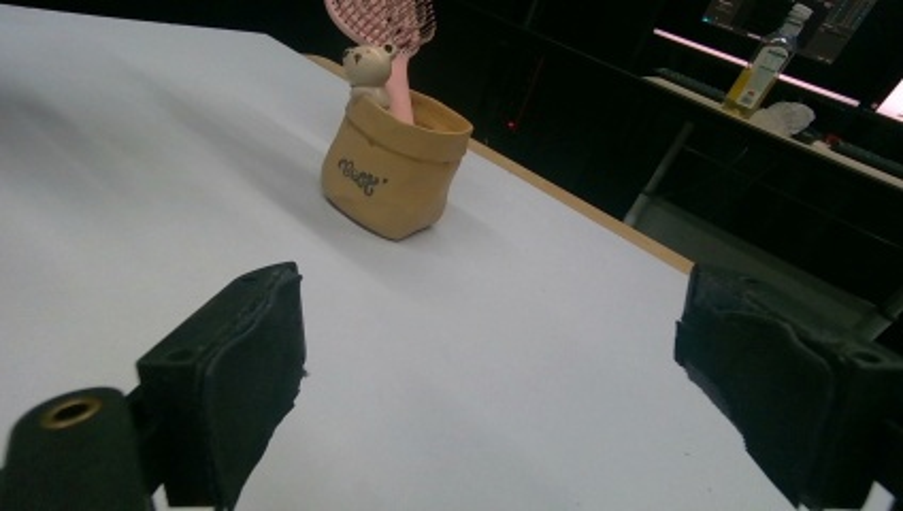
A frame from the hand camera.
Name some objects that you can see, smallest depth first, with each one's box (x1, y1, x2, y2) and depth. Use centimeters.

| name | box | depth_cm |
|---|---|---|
| small beige bear figurine | [343, 43, 396, 109] | 26.2 |
| tan fabric storage pot | [322, 92, 473, 241] | 27.4 |
| clear bottle | [722, 4, 814, 117] | 105.2 |
| crumpled white plastic | [750, 102, 816, 136] | 107.0 |

